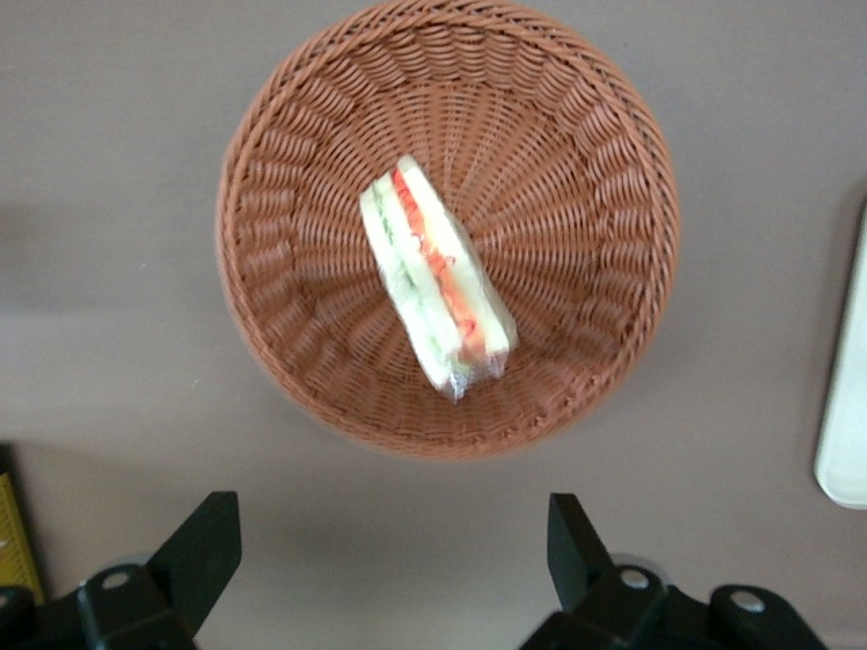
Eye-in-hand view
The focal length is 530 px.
Input: How should I move — left/right, up/down — so the gripper aims at the basket seen at (583, 163)?
Options: 4.4 inches to the right and 5.2 inches up | 4.4 inches to the left and 5.2 inches up | 4.4 inches to the left and 5.2 inches down | 4.4 inches to the right and 5.2 inches down
Output: 4.4 inches to the right and 5.2 inches up
Input: Forward distance along the approach axis, fingertips to the sandwich seen at (434, 278)?
Options: 8.0 inches | 5.6 inches | 11.4 inches | 3.9 inches
Output: 5.6 inches
Input: how much to move the arm left or right and up or down so it lines up with the sandwich seen at (434, 278)
Options: 0.4 inches to the right and 2.4 inches up | 0.4 inches to the right and 2.4 inches down
Output: 0.4 inches to the right and 2.4 inches up
Input: After a 20 inches push forward along its pointing axis, is the end effector still shy of the basket seen at (583, 163)?
Options: Yes | No
Output: No
